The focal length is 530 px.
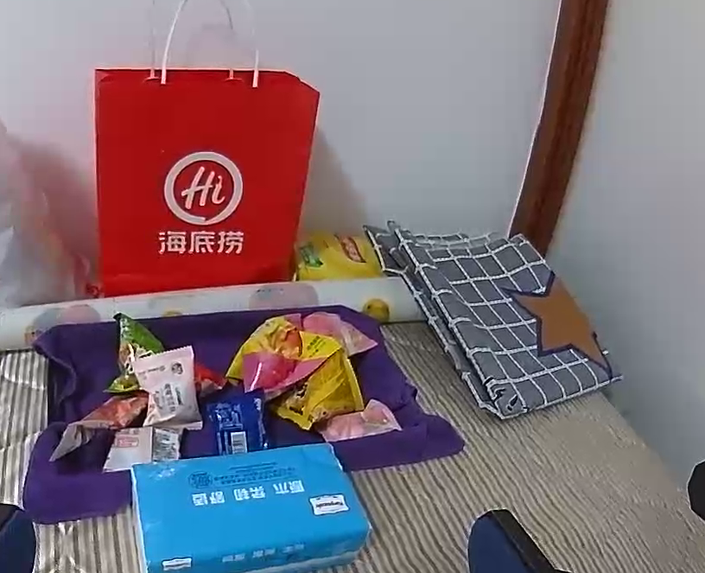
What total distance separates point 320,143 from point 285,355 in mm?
351

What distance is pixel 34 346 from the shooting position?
0.452 meters

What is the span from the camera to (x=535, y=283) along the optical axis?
0.759 metres

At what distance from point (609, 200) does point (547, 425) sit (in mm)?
404

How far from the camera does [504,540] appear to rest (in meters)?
0.097

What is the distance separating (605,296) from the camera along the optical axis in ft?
2.603

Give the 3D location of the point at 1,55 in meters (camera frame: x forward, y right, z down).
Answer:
(0.479, -0.386, -0.289)

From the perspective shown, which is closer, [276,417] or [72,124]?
[276,417]

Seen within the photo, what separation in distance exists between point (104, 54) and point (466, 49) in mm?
502

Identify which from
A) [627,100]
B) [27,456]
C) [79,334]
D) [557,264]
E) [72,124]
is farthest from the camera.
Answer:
[557,264]

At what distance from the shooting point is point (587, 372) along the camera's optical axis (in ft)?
2.126

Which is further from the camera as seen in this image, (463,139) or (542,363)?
(463,139)

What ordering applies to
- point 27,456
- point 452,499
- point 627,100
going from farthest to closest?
point 627,100 → point 452,499 → point 27,456

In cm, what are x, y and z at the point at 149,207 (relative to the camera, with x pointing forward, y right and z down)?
(53.6, -21.3, -8.9)

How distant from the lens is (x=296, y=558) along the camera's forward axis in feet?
1.080

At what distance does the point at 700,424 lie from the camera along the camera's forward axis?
614mm

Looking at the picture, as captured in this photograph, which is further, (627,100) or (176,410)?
(627,100)

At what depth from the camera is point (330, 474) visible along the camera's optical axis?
370 mm

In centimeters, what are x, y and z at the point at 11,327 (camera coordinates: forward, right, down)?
(46.1, -34.5, 3.4)

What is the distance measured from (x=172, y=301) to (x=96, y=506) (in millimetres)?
254

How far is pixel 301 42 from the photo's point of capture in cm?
63.6

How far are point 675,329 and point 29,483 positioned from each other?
0.795m

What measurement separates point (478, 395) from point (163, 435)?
13.51 inches
